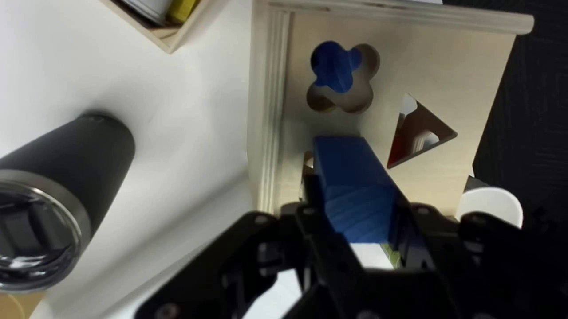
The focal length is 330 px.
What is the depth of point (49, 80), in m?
0.267
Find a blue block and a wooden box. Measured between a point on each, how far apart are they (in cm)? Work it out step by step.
Blue block: pixel (357, 185), depth ≈ 14.1 cm
Wooden box: pixel (440, 44), depth ≈ 18.2 cm
Difference across the image ≈ 9.3 cm
Depth difference = 18.2 - 14.1 = 4.1 cm
Distance = √(difference across the image² + depth difference²) = √(9.3² + 4.1²) = 10.2 cm
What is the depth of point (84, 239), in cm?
18.9
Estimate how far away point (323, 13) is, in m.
0.164
